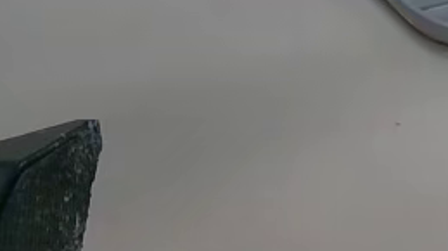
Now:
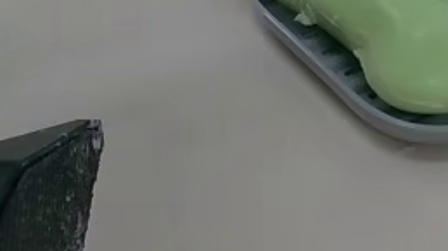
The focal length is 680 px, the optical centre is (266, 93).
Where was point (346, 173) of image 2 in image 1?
[402, 72]
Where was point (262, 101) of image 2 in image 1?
[330, 14]
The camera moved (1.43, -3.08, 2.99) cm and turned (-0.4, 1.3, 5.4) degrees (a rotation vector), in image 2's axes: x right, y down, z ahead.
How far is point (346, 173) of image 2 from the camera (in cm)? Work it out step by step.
Match in image 1: (402, 72)
Lens distortion: small
Without the rotation = (402, 72) rotated by (0.4, -1.3, -5.4) degrees = (383, 55)
Parallax in y = 55 - 173 = -118 px
Pixels from centre = 55 - 93 = -38 px
Depth = (focal length * move down - pixels from centre * move ahead) / parallax = (680 * (-3.08) - (-38) * 2.99) / (-118) = (-2094.4 - (-113.62)) / (-118) = -1980.78 / (-118) = 16.8 cm
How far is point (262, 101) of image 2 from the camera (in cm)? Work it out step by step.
Match in image 1: (330, 14)
Lens distortion: small
Without the rotation = (330, 14) rotated by (0.4, -1.3, -5.4) degrees = (307, 4)
Parallax in y = 4 - 101 = -97 px
Pixels from centre = 4 - 93 = -89 px
Depth = (focal length * move down - pixels from centre * move ahead) / parallax = (680 * (-3.08) - (-89) * 2.99) / (-97) = (-2094.4 - (-266.11)) / (-97) = -1828.29 / (-97) = 18.8 cm
